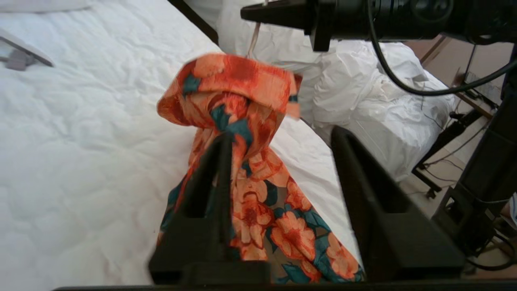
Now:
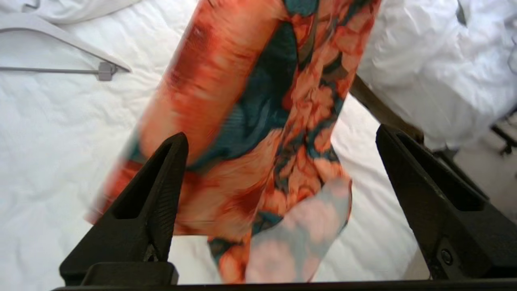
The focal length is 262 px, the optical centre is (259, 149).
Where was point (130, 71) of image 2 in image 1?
[53, 65]
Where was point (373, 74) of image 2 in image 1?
[315, 114]
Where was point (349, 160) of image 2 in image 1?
[301, 171]
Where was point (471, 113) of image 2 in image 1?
[401, 147]
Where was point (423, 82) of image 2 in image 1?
[359, 120]
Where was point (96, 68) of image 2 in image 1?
[5, 55]
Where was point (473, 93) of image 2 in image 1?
[401, 129]
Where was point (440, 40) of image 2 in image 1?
[368, 84]
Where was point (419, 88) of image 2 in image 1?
[356, 126]
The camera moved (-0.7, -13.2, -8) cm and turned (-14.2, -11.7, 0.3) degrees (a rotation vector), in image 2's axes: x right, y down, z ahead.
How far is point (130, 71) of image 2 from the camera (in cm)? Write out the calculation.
In image 1: (53, 65)
Lens distortion: small
With the camera's turn undone = (53, 65) rotated by (14.2, 11.7, -0.3) degrees = (111, 4)
Disparity in y = 4 − 71 = -67 px
Pixels from centre = 4 − 149 = -145 px
Depth = (focal length × move down − pixels from centre × move ahead) / disparity = (262 × (-13.2) − (-145) × (-8)) / (-67) = (-3458.4 − 1160) / (-67) = -4618.4 / (-67) = 68.9 cm
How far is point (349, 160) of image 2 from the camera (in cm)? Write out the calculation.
In image 1: (301, 171)
Lens distortion: small
With the camera's turn undone = (301, 171) rotated by (14.2, 11.7, -0.3) degrees = (360, 104)
Disparity in y = 104 − 160 = -56 px
Pixels from centre = 104 − 149 = -45 px
Depth = (focal length × move down − pixels from centre × move ahead) / disparity = (262 × (-13.2) − (-45) × (-8)) / (-56) = (-3458.4 − 360) / (-56) = -3818.4 / (-56) = 68.2 cm
